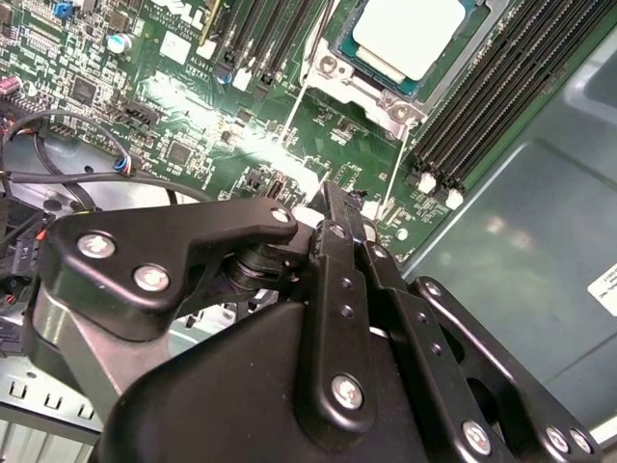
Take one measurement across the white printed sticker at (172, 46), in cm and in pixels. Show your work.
Real size ≈ 1.3 cm
Edges: (163, 42), (187, 54)
Size in the image = √((187 - 163)² + (54 - 42)²) = 27 px
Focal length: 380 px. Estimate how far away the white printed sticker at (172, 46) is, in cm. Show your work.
Distance from the camera = focal length · real size / size in the image = 380 · 1.3 / 27 = 18.3 cm
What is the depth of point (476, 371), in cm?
10.2
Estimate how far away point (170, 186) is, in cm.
22.8
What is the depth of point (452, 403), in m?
0.071
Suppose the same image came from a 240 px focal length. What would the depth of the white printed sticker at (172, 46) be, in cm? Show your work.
Distance from the camera = focal length · real size / size in the image = 240 · 1.3 / 27 = 11.6 cm
